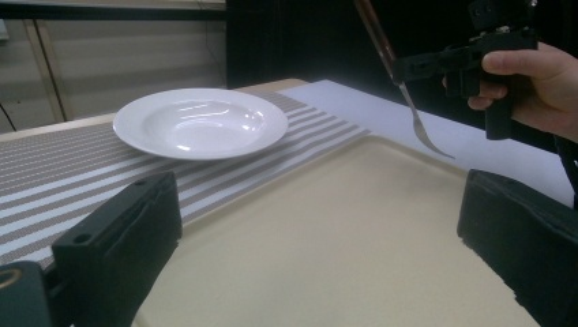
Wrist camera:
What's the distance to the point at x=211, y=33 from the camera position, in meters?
I'd estimate 1.712 meters.
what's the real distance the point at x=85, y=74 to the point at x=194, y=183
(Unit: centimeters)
136.5 centimeters or so.
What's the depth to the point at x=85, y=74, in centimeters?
132.3 centimeters from the camera.
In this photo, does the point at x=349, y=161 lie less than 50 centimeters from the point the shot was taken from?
Yes
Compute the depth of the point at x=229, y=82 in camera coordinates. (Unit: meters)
About 1.644 meters.
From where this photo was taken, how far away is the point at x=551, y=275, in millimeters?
The camera is 63 millimeters from the point at x=551, y=275.
